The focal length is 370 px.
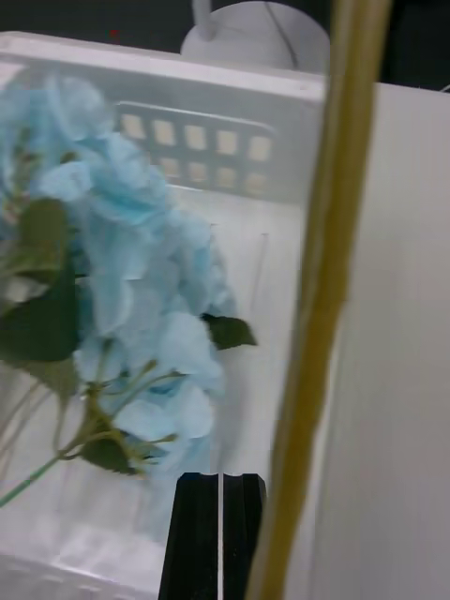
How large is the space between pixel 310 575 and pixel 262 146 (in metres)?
0.323

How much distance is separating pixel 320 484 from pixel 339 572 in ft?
0.195

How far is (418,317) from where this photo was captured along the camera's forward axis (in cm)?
31.5

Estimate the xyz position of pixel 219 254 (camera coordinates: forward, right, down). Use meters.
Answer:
(0.332, -0.003, -0.041)

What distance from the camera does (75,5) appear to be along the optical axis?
144.8 cm

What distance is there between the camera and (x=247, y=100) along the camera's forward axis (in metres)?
0.250

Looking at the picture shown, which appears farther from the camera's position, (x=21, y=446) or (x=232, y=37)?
(x=232, y=37)

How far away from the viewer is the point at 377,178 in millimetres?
355

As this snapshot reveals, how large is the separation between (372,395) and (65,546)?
0.851 ft

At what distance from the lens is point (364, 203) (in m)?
0.348

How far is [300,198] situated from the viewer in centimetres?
33.6

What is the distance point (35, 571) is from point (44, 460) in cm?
7.2

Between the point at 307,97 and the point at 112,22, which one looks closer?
the point at 307,97

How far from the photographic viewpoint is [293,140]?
0.896 ft

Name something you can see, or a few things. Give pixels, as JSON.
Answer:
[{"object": "tan stem", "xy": [323, 282]}]

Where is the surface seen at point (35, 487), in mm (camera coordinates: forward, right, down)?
(275, -142, 142)

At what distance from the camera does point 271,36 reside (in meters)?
1.342
